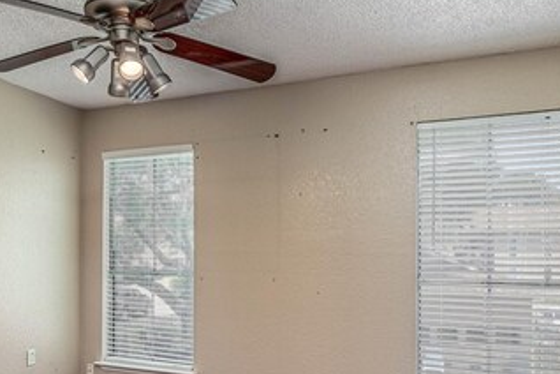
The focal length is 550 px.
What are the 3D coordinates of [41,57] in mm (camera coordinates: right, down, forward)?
(-1001, -532, 2331)

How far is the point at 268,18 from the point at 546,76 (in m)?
1.69

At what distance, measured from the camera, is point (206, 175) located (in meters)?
4.21

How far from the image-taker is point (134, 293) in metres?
4.41

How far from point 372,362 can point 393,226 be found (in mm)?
900

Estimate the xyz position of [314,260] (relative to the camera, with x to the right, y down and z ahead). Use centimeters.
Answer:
(23, 51, 380)

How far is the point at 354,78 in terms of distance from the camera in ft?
12.6

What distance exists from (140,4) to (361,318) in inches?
95.7

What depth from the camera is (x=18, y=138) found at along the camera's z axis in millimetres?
4012

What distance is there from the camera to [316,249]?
380 cm

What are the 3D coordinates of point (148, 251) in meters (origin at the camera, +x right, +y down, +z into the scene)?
(-1.07, 0.53, 4.39)

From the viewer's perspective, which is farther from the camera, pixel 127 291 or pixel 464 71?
pixel 127 291

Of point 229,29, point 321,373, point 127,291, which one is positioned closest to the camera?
point 229,29

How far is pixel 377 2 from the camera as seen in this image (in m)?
2.82

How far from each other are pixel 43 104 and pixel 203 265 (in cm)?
176

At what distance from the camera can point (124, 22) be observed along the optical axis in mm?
2081

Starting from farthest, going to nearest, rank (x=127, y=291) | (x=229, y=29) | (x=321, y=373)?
1. (x=127, y=291)
2. (x=321, y=373)
3. (x=229, y=29)

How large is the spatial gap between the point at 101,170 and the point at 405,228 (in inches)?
99.9

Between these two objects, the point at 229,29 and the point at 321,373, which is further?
the point at 321,373

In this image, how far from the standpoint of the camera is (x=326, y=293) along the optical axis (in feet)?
12.3

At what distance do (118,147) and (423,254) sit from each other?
2.55 m

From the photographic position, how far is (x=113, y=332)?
14.6ft
